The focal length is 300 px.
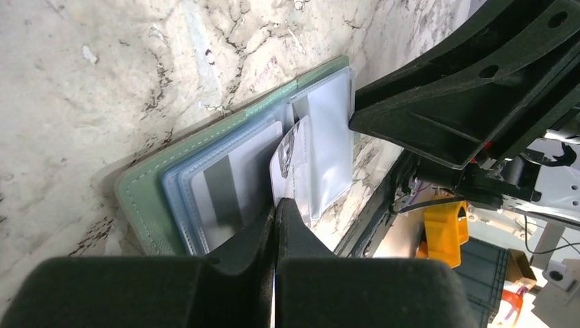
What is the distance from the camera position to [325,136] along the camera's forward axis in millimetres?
182

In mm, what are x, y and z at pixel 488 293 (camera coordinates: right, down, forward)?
(1523, 978, 2280)

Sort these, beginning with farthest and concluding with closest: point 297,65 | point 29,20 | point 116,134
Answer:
1. point 297,65
2. point 116,134
3. point 29,20

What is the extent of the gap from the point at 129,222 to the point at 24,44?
0.058 m

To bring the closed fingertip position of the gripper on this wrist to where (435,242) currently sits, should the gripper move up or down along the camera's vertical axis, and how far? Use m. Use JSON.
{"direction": "down", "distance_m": 0.177}

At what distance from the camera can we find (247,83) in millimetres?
128

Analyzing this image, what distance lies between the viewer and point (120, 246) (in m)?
0.100

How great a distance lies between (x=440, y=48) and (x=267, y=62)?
12.2 centimetres

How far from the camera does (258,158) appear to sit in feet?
0.458

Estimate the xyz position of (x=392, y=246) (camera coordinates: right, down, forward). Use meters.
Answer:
(0.182, 0.143, 0.537)

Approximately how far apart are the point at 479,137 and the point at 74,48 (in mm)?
198

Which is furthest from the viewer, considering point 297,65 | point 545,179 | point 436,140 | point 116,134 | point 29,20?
point 545,179

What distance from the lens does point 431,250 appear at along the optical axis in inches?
30.91

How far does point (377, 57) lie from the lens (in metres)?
0.240

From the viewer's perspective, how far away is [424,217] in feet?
2.477

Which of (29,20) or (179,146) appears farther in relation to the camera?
(179,146)

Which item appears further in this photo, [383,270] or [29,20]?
[29,20]

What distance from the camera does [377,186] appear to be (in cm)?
34.7

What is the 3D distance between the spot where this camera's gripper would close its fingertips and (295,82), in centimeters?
6.4

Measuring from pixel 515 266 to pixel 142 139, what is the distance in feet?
10.103

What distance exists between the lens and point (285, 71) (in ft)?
0.486

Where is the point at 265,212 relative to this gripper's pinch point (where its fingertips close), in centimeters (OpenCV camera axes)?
(-0.4, 0.0, -3.0)

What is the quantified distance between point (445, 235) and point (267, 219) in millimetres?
756

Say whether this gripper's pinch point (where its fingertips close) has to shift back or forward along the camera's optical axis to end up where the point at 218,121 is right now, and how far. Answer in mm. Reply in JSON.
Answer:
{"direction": "back", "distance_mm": 28}

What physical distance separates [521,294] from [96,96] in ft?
9.843

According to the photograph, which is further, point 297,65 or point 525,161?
point 525,161

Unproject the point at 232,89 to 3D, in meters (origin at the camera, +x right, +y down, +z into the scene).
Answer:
(-0.025, -0.032, 0.123)
